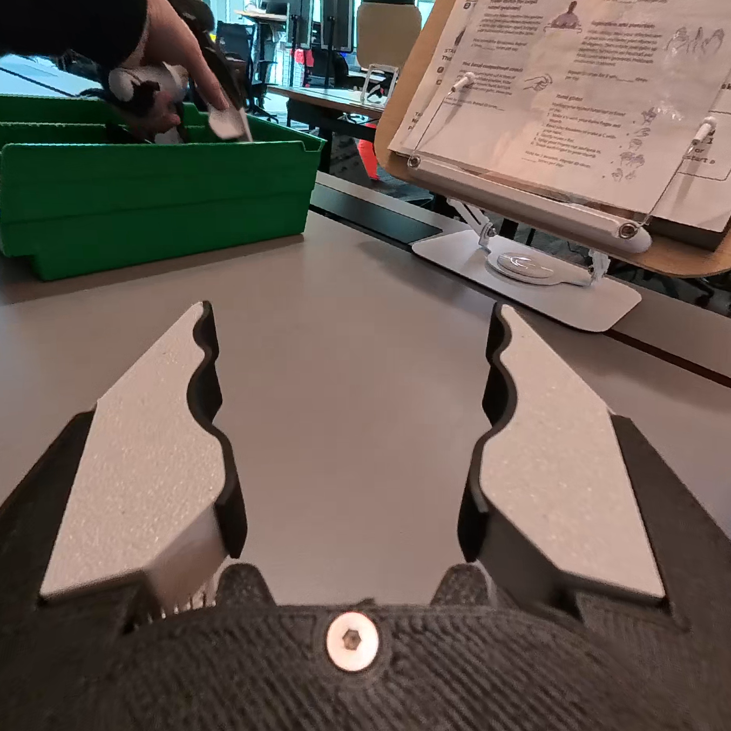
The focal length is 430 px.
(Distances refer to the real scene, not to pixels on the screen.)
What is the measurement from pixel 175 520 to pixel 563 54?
17.52 inches

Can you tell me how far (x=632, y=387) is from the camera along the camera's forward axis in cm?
34.1

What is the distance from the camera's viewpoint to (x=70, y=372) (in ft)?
0.832

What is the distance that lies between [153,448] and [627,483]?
0.269 feet

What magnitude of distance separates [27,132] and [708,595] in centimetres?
58.1

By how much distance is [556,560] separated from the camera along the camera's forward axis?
0.064m

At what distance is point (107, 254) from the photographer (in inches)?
13.53

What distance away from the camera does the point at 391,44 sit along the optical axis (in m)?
1.731

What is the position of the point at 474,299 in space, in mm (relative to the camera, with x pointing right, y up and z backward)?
(104, 65, -422)

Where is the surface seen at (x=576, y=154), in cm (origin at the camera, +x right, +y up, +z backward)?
(16.6, 16.8, -34.0)

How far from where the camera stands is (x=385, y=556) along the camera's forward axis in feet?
0.647

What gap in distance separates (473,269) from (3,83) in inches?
43.98

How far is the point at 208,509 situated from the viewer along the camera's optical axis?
0.069m

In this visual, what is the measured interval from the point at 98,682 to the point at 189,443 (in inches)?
1.48

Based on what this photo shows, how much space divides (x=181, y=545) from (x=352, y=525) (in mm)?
150

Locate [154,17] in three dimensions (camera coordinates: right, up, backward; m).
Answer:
(-0.176, 0.290, -0.338)

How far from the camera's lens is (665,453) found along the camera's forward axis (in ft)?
0.931

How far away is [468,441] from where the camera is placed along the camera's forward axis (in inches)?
10.40
